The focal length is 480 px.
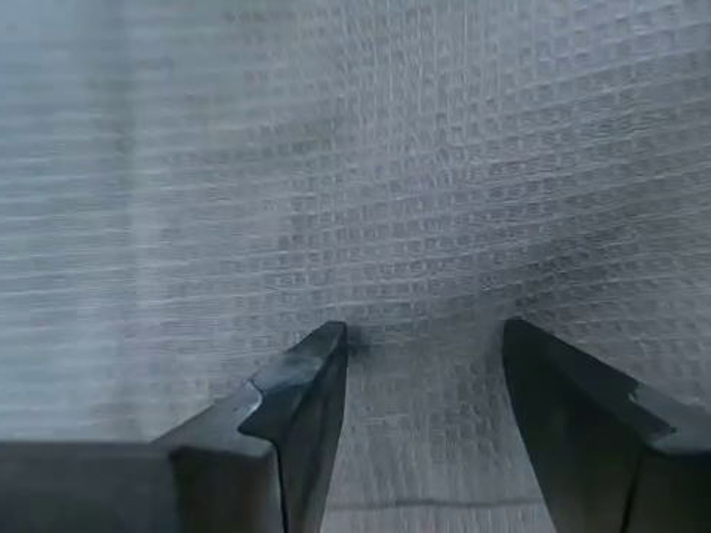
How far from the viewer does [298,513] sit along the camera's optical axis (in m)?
0.073

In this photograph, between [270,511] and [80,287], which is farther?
[80,287]

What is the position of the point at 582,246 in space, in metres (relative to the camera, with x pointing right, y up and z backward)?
(0.054, 0.005, -0.112)

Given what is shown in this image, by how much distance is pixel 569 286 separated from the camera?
4.41 inches

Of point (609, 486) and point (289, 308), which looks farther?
point (289, 308)

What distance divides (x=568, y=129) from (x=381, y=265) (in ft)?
0.184

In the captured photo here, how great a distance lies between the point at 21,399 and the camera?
0.137 meters

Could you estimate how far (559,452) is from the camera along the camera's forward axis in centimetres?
8.1

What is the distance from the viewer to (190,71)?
5.16 inches

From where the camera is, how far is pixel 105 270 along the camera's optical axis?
0.133 meters

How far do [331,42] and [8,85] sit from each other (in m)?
0.090

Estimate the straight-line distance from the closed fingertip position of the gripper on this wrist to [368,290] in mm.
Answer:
20

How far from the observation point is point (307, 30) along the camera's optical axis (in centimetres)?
12.5

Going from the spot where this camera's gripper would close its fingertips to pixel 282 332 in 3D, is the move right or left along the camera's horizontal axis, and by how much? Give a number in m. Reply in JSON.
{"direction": "left", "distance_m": 0.035}

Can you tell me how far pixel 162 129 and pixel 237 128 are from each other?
0.020m

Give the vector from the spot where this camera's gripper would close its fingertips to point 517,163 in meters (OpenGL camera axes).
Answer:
(0.022, 0.044, -0.006)

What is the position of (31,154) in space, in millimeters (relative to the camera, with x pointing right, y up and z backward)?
(-88, 31, -137)

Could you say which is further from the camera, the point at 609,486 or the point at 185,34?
the point at 185,34

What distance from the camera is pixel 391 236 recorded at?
0.116 metres

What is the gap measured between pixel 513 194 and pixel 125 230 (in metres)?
0.100

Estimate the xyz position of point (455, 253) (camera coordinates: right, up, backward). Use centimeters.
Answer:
(2.4, 0.3, -11.3)

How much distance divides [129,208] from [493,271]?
0.096 metres

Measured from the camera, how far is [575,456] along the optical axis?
7.7cm

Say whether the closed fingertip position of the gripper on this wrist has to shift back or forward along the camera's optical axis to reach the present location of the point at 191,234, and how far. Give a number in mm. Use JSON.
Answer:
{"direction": "forward", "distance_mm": 23}
